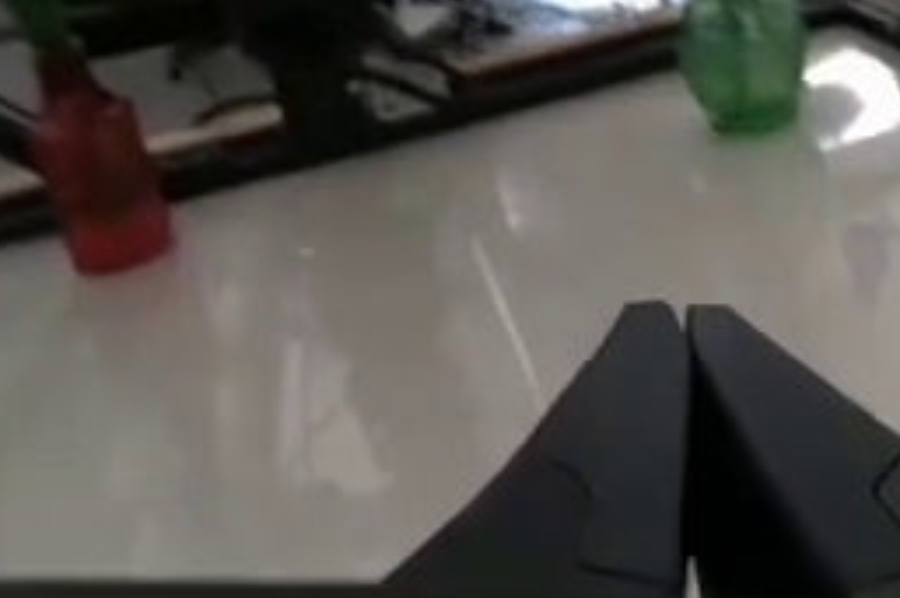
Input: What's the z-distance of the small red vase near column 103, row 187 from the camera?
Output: It's 24.6 in away.
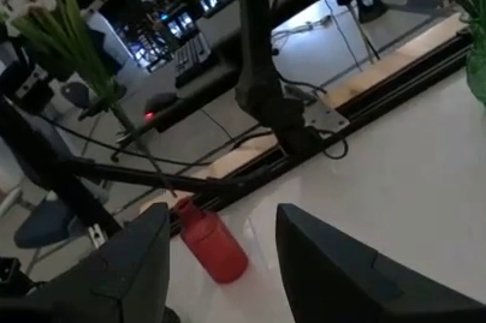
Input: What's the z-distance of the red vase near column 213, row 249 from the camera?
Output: It's 20.0 in away.
